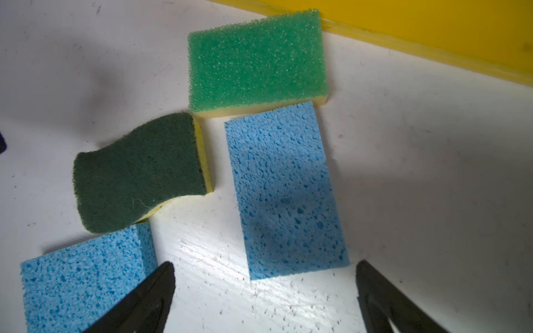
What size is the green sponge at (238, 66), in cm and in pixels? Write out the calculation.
Physical size ≈ 11.2 cm
Endpoints: (189, 72), (323, 56)
Size in pixels = √((323 - 189)² + (72 - 56)²) = 135 px
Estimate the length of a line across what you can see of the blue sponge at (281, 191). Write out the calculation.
Physical size ≈ 7.3 cm
Endpoints: (237, 199), (330, 183)
Size in pixels = √((330 - 237)² + (199 - 183)²) = 94 px
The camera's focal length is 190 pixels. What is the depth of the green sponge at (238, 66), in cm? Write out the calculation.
Depth = focal length · physical size / size in pixels = 190 · 11.2 / 135 = 15.8 cm
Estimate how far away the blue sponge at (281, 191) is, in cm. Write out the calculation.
Depth = focal length · physical size / size in pixels = 190 · 7.3 / 94 = 14.8 cm
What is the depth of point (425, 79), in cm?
15.3
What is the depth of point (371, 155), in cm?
15.3
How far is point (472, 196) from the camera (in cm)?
14.0
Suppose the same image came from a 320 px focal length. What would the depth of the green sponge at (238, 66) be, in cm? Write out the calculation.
Depth = focal length · physical size / size in pixels = 320 · 11.2 / 135 = 26.5 cm
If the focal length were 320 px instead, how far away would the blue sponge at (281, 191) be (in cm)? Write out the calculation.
Depth = focal length · physical size / size in pixels = 320 · 7.3 / 94 = 24.9 cm
